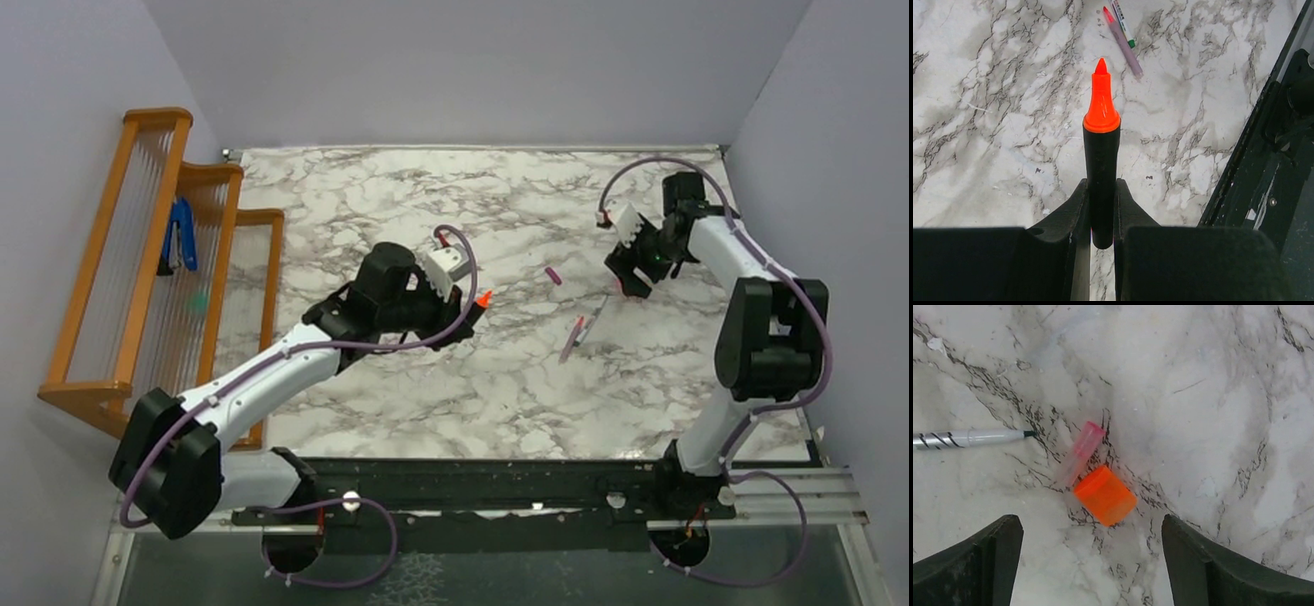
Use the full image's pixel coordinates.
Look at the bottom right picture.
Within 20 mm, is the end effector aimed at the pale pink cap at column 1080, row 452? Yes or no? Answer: yes
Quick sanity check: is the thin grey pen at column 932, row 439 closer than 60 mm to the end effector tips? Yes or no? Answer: no
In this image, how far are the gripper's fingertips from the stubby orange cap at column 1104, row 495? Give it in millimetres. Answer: 40
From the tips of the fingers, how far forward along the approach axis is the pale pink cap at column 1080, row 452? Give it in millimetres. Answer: 54
